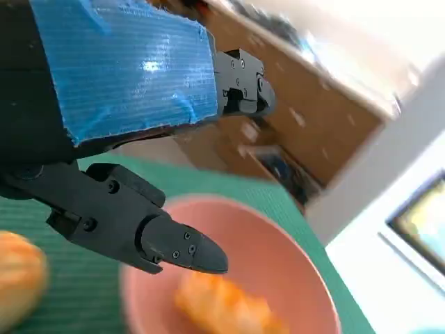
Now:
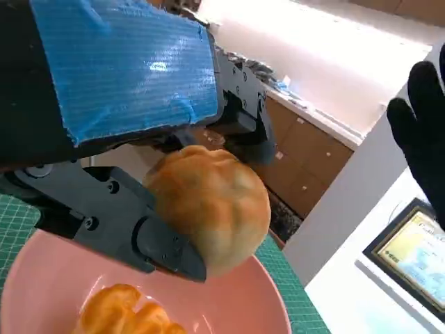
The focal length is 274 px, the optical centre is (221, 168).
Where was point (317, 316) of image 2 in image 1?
[346, 290]
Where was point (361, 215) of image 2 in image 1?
[386, 187]
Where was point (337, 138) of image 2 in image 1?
[362, 102]
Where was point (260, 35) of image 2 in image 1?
out of view
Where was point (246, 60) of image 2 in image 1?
[266, 16]
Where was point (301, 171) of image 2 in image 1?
[322, 136]
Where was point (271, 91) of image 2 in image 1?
[293, 51]
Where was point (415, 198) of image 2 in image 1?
[442, 170]
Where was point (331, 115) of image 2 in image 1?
[356, 77]
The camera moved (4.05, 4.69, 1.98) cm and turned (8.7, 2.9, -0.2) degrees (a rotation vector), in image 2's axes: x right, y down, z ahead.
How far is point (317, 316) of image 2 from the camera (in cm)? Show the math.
In image 1: (346, 290)
Lens distortion: small
Without the rotation = (346, 290) rotated by (-8.7, -2.9, 0.2) degrees = (339, 341)
Shift in y = 341 - 316 = 25 px
Pixels from centre = 341 - 168 = 173 px
Depth = (focal length * move down - pixels from centre * move ahead) / shift = (274 * 4.69 - 173 * 1.98) / 25 = (1285.06 - 342.54) / 25 = 942.52 / 25 = 37.7 cm
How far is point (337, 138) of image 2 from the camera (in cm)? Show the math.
In image 1: (362, 102)
Lens distortion: small
Without the rotation = (362, 102) rotated by (-8.7, -2.9, 0.2) degrees = (342, 146)
Shift in y = 146 - 138 = 8 px, too small to triangulate
Depth ≈ 157.5 cm
